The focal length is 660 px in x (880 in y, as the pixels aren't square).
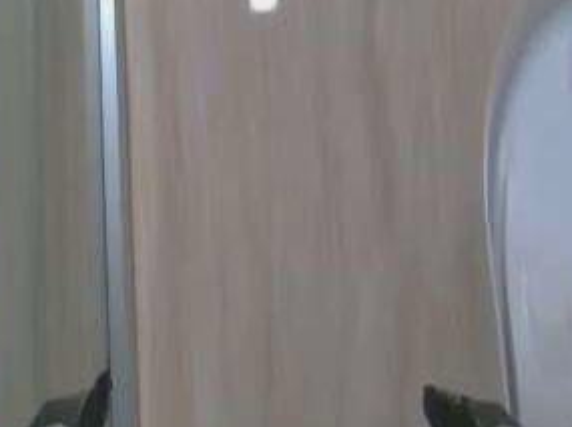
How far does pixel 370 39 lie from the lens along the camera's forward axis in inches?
22.06

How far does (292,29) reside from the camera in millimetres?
564

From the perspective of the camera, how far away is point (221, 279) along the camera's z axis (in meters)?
0.568

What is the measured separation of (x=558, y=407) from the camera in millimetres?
479

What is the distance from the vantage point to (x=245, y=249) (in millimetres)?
570
